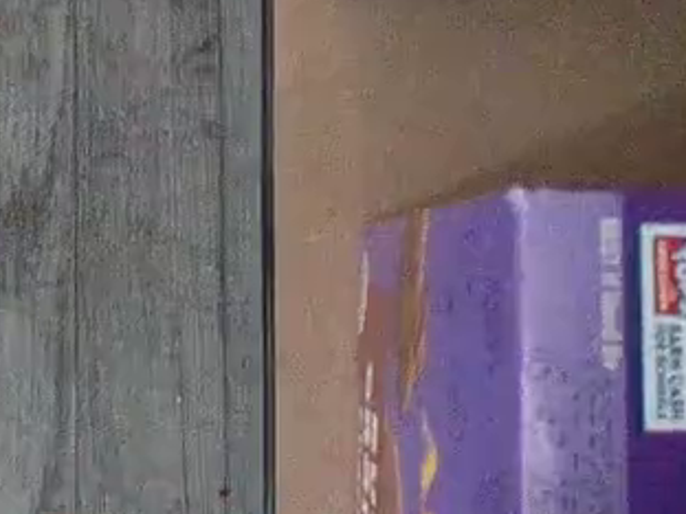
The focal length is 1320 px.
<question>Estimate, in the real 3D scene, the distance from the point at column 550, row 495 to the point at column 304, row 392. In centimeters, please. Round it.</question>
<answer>around 20 cm</answer>
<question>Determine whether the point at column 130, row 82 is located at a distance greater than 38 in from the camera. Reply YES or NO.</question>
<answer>NO</answer>
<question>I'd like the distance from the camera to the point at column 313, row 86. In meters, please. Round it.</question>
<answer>around 0.36 m</answer>
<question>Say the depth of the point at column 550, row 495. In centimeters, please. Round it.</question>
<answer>around 16 cm</answer>
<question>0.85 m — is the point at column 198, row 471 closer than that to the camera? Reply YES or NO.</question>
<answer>YES</answer>
